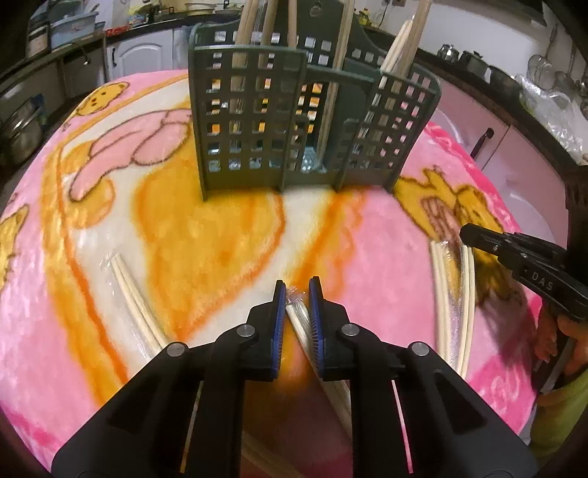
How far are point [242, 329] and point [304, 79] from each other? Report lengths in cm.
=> Around 13.0 cm.
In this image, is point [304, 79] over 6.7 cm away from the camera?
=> Yes.
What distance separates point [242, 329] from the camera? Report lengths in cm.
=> Around 7.7 cm.
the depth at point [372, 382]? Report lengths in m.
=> Around 0.052 m.
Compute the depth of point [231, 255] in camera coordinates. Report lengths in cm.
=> Around 13.4 cm.
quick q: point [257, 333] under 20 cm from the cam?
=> Yes.
